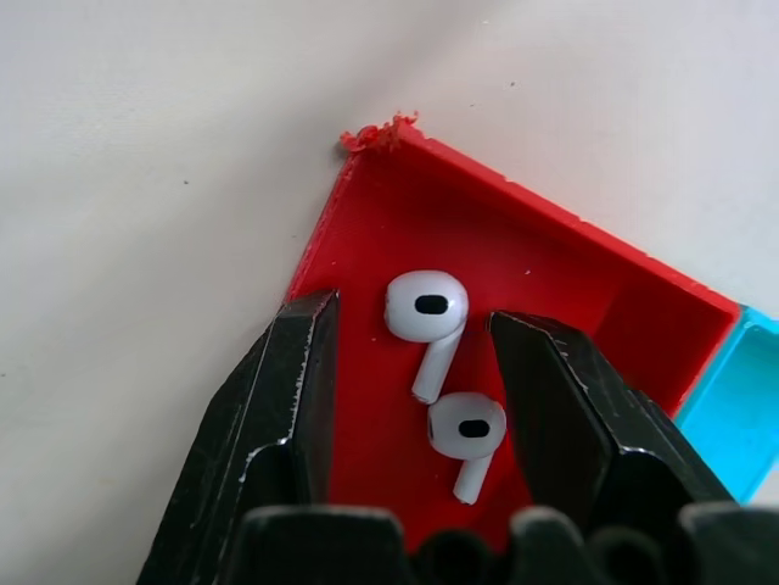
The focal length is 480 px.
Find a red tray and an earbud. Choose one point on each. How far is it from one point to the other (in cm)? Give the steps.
Red tray: pixel (412, 206), depth ≈ 9.8 cm
Earbud: pixel (426, 311), depth ≈ 9.6 cm
Offset across the image ≈ 2.1 cm
Depth offset = 9.8 - 9.6 = 0.2 cm
Straight-line distance = √(offset across the image² + depth offset²) = √(2.1² + 0.2²) = 2.1 cm
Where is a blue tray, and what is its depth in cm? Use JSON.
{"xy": [728, 419], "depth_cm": 11.3}
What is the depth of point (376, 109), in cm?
9.3
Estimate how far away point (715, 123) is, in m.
0.105
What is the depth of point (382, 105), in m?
0.093
